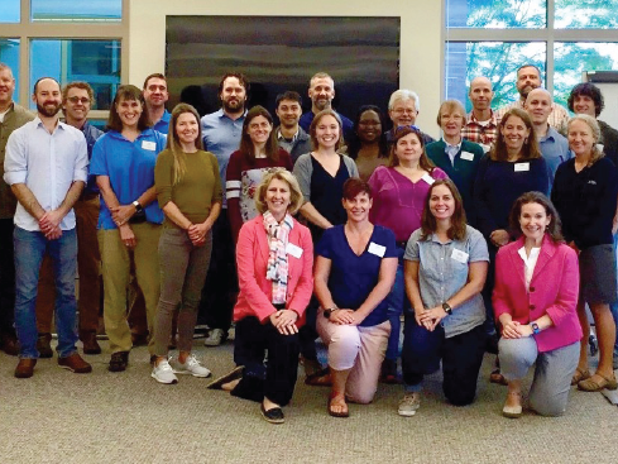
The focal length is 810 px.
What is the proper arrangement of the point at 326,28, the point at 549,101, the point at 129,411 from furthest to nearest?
1. the point at 326,28
2. the point at 549,101
3. the point at 129,411

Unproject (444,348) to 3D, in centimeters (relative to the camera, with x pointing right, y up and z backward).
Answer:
(59, -51, -355)

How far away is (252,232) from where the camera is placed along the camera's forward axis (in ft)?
11.6

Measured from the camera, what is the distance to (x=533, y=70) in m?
4.80

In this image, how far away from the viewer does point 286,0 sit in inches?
237

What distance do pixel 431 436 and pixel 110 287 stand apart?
1.79 m

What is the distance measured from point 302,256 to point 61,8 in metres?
3.81

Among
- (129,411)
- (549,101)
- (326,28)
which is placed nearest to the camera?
(129,411)

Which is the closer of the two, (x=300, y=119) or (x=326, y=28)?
(x=300, y=119)

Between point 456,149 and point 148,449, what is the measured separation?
2.23 meters

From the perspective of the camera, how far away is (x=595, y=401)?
142 inches

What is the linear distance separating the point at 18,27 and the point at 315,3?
2.31 m

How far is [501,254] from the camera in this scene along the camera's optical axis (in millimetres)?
3564

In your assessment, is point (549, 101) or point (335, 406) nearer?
point (335, 406)

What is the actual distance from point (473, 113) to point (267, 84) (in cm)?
171

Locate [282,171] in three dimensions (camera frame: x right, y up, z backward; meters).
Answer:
(-0.12, 0.27, -3.53)

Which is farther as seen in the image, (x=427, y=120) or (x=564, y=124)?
(x=427, y=120)

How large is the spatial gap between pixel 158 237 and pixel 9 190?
92 centimetres

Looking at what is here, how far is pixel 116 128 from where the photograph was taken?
13.2ft

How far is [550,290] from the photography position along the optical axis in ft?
11.3

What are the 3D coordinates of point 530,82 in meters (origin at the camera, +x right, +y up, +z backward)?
(1.31, 0.88, -4.77)

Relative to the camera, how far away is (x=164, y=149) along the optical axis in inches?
152

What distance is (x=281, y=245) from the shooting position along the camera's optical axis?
349 cm
